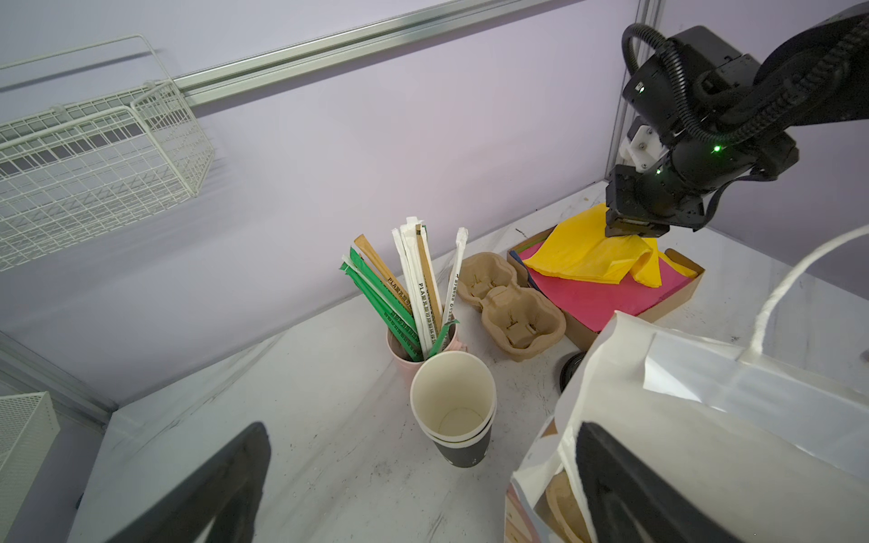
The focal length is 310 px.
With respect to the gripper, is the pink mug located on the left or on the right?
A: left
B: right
A
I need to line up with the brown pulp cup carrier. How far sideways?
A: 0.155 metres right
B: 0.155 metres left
A
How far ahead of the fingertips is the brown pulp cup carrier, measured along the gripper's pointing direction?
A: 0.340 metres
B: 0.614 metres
A
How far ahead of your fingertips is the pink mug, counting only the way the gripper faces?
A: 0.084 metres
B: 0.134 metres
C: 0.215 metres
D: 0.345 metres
C
